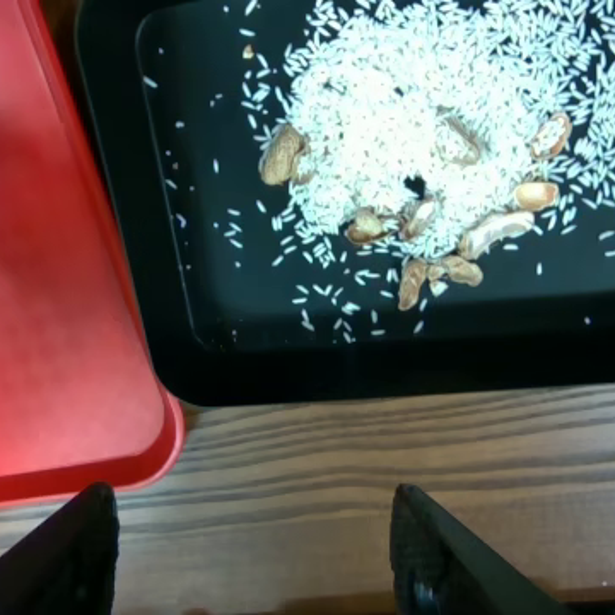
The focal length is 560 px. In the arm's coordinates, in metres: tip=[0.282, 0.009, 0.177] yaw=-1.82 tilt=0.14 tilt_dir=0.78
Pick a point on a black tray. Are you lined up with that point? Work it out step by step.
Black tray: at (506, 339)
Spot straight below the gripper: (299, 246)
Offset right in the picture ~ 0.100 m
Offset up in the picture ~ -0.041 m
Picture right, in the arm's axes = (cos(yaw), sin(yaw)) = (cos(-1.82), sin(-1.82)) = (-0.247, -0.969)
Picture up, in the arm's axes = (-sin(yaw), cos(yaw)) = (0.969, -0.247)
Move = offset right * picture right + offset up * picture up = 0.100 * (-0.247, -0.969) + (-0.041) * (0.969, -0.247) = (-0.064, -0.087) m
New position = tip + move = (0.282, 0.009) + (-0.064, -0.087) = (0.218, -0.078) m
Length of the move = sqrt((-0.064)**2 + (-0.087)**2) = 0.108 m
Lined up (within 0.02 m)? 0.108 >= 0.02, so no
